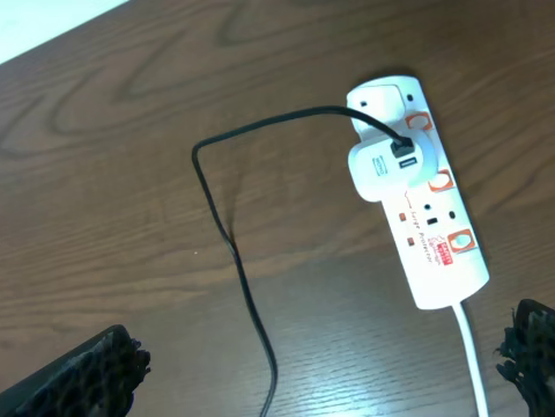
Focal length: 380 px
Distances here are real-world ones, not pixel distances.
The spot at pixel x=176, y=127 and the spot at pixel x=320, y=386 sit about 30.5 cm from each other.
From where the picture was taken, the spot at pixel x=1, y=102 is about 50.0 cm away.
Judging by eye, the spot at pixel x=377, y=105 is 32.2 cm from the camera.
